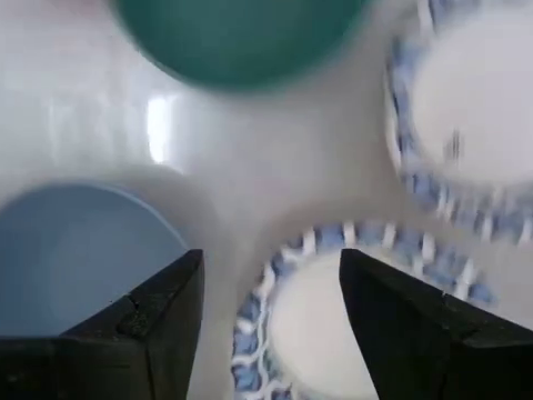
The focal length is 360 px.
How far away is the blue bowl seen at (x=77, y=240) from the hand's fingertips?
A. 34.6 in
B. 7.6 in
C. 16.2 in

B

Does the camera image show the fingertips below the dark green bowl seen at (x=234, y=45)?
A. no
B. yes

B

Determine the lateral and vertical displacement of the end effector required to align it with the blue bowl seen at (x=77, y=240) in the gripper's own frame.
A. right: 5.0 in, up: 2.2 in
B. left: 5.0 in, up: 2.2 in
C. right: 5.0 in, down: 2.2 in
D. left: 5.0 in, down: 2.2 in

D

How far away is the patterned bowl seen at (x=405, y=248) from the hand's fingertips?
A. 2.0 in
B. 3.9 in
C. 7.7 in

C

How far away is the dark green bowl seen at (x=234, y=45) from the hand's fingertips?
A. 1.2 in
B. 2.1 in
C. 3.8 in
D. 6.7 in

D

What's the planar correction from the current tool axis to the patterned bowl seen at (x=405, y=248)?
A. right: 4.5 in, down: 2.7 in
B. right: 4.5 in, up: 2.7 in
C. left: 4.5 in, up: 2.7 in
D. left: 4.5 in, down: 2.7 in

A

